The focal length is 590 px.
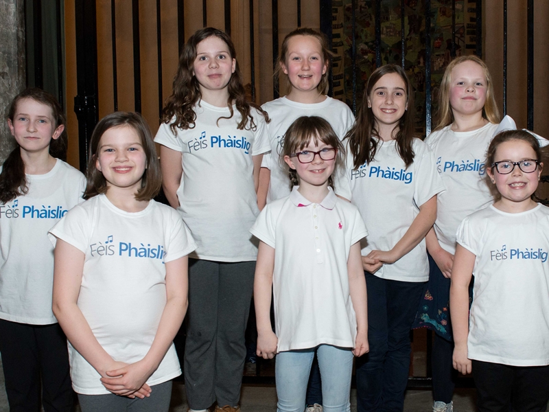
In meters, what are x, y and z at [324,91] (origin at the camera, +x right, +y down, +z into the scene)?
(0.24, -0.55, 2.84)

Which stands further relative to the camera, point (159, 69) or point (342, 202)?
point (159, 69)

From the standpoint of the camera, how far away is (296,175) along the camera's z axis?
7.98 ft

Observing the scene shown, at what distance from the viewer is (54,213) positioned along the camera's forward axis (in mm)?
2359

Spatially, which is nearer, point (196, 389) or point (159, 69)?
point (196, 389)

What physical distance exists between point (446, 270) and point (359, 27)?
3.43 m

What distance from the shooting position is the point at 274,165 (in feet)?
8.78

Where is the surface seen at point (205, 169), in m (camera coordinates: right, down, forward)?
(-0.29, -0.15, 2.46)

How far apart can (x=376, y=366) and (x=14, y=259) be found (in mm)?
1555

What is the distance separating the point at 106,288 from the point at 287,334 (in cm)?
67

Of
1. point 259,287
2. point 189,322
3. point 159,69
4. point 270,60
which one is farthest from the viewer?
point 270,60

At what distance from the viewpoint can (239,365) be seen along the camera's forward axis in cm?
255

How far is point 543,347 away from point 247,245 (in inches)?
47.1

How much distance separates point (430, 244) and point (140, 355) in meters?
1.35

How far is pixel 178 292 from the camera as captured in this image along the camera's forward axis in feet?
6.49

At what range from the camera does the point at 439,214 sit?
2.59 meters

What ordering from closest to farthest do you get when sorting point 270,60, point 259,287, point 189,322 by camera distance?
point 259,287
point 189,322
point 270,60

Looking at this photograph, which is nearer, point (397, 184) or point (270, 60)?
point (397, 184)

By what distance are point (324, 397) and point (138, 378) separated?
2.32ft

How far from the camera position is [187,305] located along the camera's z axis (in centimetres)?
202

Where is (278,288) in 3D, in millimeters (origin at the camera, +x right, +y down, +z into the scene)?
(14, 306, 2180)

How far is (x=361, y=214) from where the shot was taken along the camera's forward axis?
2.51m

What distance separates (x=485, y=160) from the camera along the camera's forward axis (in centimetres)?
247
